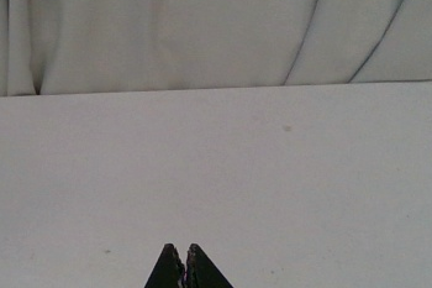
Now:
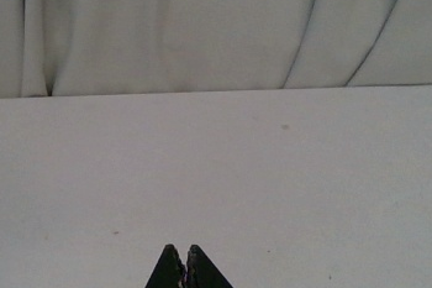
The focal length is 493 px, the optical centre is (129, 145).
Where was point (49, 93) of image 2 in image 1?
[37, 91]
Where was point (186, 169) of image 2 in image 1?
[183, 178]
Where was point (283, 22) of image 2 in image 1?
[285, 17]
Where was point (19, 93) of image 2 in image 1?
[4, 91]
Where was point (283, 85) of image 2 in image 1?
[284, 82]
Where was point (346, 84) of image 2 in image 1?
[350, 80]
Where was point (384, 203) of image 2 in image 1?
[394, 215]
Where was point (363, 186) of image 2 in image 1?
[371, 195]
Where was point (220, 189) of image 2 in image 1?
[219, 200]
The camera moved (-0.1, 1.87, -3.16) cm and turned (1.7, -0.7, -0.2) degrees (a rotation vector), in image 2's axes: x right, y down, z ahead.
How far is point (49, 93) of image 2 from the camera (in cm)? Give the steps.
In image 1: (37, 91)
Lens distortion: small
Without the rotation = (37, 91) rotated by (-1.7, 0.7, 0.2) degrees = (44, 106)
Disparity in y = 106 - 93 = 13 px
Pixels from centre = 106 - 145 = -39 px
Depth = (focal length * move down - pixels from centre * move ahead) / disparity = (493 * 1.87 - (-39) * (-3.16)) / 13 = (921.91 - 123.24) / 13 = 798.67 / 13 = 61.4 cm
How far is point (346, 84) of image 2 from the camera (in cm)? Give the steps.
In image 1: (350, 80)
Lens distortion: small
Without the rotation = (350, 80) rotated by (-1.7, 0.7, 0.2) degrees = (357, 95)
Disparity in x = 357 - 346 = 11 px
Pixels from centre = 357 - 129 = 228 px
Depth = (focal length * move right - pixels from centre * move ahead) / disparity = (493 * (-0.1) - 228 * (-3.16)) / 11 = (-49.3 - (-720.48)) / 11 = 671.18 / 11 = 61.0 cm
